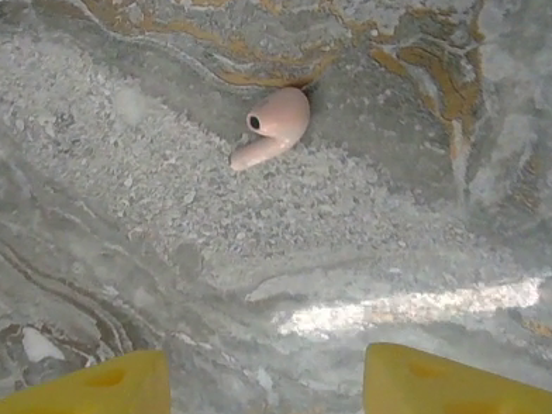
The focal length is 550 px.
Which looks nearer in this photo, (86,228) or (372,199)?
(372,199)

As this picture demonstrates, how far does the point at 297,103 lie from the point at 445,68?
0.123 feet

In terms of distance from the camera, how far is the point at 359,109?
0.145 meters

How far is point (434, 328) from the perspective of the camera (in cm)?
16.7

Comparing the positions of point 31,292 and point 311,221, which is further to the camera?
point 31,292

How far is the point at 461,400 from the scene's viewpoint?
0.241ft

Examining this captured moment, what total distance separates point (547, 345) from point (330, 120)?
0.087 m

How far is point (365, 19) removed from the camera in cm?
13.4

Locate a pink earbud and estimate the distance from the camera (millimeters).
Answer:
(273, 127), 139 millimeters

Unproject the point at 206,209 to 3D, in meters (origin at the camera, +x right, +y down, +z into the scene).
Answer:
(-0.022, 0.000, 0.176)

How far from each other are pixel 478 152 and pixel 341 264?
0.172 ft

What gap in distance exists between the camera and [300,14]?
0.139 metres

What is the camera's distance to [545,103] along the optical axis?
12.9 centimetres

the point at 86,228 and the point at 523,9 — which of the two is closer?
the point at 523,9

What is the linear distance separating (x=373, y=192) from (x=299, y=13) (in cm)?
5.3

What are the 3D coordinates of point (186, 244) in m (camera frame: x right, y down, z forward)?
(-0.030, 0.012, 0.185)

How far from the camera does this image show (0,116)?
0.190 meters

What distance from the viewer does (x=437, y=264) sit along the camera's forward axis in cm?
15.7
